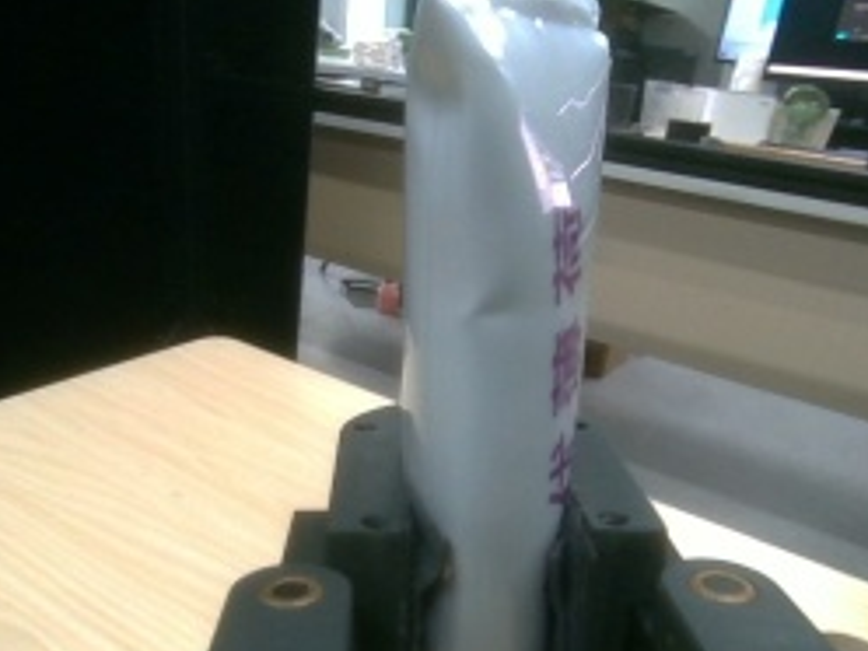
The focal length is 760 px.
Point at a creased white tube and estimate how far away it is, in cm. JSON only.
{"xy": [505, 103], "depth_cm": 6.8}
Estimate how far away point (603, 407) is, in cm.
212.3
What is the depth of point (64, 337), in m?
1.369
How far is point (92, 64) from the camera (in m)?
1.274
